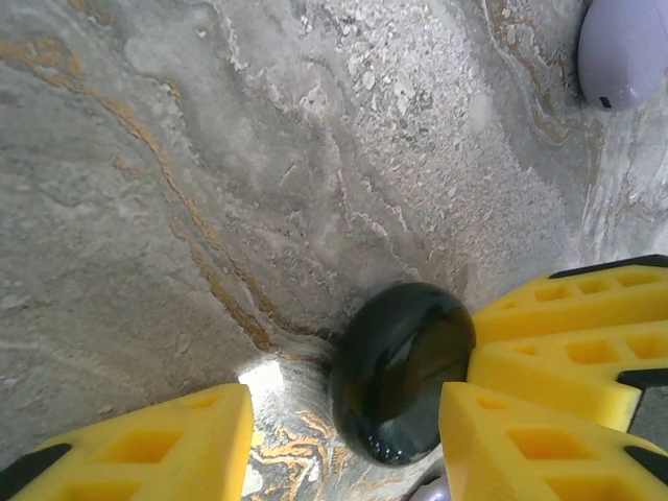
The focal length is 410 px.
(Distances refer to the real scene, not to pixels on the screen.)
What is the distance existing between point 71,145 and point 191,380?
0.050 metres

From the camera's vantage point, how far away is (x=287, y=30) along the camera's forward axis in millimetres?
84

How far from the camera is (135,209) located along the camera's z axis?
7.3 centimetres

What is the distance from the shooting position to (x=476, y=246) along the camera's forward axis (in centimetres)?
14.2

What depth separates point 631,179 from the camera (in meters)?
0.225

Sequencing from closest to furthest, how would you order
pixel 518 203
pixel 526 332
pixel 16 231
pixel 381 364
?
1. pixel 16 231
2. pixel 381 364
3. pixel 526 332
4. pixel 518 203

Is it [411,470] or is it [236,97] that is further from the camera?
[411,470]

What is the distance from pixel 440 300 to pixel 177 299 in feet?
0.218

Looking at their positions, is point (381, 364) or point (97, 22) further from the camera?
point (381, 364)

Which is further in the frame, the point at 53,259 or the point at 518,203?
the point at 518,203

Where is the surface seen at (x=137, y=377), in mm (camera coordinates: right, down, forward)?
(-39, 24, 78)

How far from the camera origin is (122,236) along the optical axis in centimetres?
7.2

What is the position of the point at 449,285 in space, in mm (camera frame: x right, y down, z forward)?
(37, 11, 136)

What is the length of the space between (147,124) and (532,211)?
0.468ft

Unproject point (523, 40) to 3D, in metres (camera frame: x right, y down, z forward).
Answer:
(0.062, -0.071, 0.137)

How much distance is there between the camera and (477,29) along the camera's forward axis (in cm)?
12.1

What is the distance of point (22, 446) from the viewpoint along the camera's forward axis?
0.068 meters

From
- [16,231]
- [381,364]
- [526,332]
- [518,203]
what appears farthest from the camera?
[518,203]

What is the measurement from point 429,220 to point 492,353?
4.1 cm

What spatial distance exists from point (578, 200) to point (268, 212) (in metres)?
0.160

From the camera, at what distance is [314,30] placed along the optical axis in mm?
88

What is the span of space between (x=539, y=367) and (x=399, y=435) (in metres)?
0.038

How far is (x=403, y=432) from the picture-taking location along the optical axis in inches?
4.09
